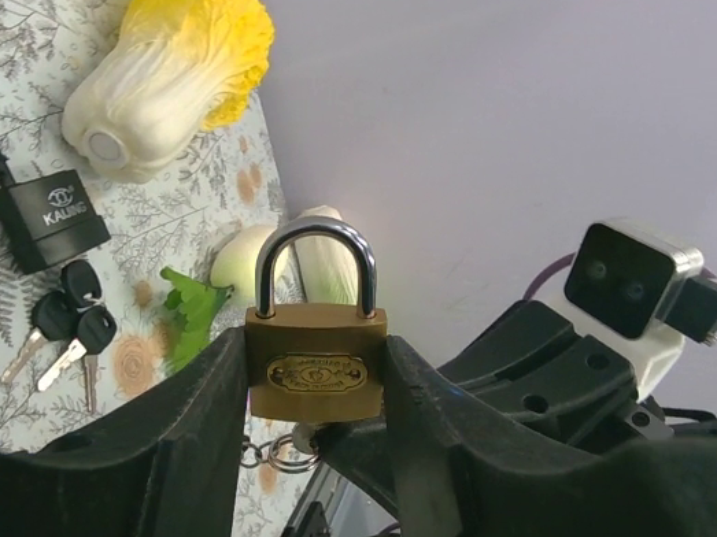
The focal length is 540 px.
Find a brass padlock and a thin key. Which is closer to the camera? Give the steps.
Brass padlock: pixel (314, 354), depth ≈ 13.8 cm
Thin key: pixel (52, 317), depth ≈ 31.0 cm
Comparison: 13.8 < 31.0
Closer: brass padlock
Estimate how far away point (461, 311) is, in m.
0.72
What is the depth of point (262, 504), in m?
0.51
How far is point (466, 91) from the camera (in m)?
0.66
